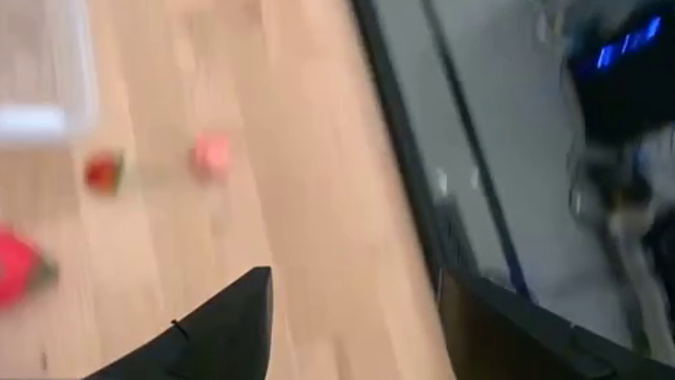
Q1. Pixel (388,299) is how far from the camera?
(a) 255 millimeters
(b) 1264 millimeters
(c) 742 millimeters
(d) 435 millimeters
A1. d

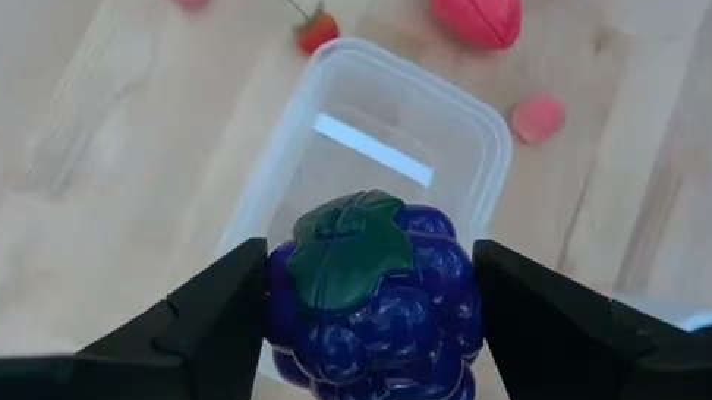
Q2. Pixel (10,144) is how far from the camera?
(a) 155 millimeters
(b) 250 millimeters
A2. b

